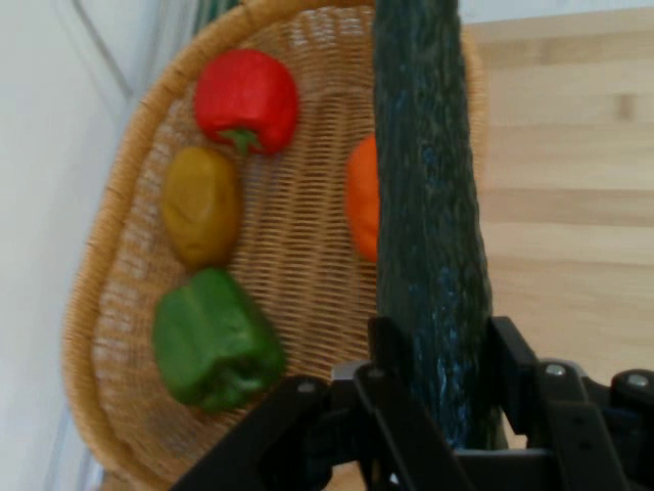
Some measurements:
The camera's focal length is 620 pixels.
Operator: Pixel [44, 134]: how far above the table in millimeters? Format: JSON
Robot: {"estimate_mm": 47}
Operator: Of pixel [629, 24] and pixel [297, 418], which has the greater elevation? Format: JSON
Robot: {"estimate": "pixel [297, 418]"}
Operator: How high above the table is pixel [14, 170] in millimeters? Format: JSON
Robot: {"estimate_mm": 67}
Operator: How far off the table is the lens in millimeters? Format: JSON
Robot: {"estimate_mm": 375}
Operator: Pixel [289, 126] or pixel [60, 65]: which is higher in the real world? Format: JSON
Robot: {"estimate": "pixel [60, 65]"}
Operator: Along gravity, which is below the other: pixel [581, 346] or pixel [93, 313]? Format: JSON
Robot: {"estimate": "pixel [581, 346]"}
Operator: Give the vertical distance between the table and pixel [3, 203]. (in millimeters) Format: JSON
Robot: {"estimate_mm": 69}
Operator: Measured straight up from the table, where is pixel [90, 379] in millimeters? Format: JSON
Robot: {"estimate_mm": 70}
